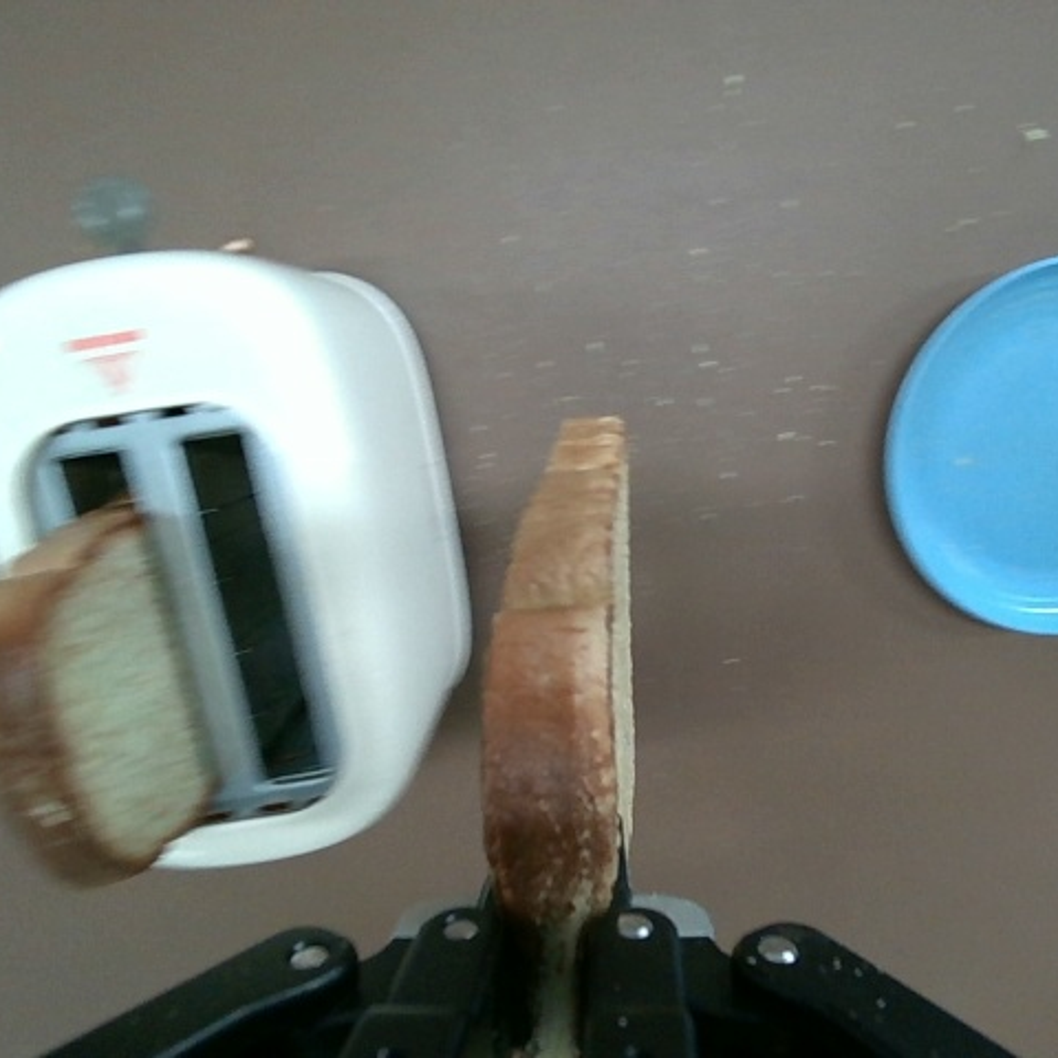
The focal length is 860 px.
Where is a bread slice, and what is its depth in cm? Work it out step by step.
Position in the image: (89, 743)
Opposite edges: (34, 550), (129, 874)
Span in the image = sqrt((129 - 34)**2 + (874 - 550)**2) = 338 px
Actual span ~ 9.9 cm
Distance from the camera = focal length * actual span / span in the image = 860 * 9.9 / 338 = 25.2 cm
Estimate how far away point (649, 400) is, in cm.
44.5
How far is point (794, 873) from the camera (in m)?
0.510
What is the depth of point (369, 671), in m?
0.301
